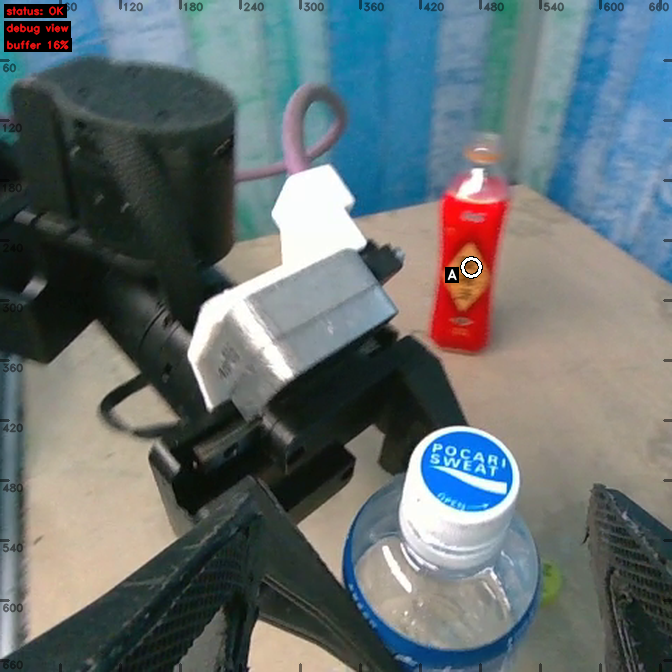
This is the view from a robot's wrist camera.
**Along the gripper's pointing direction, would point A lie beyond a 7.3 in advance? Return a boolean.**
true

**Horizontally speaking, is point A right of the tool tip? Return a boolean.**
true

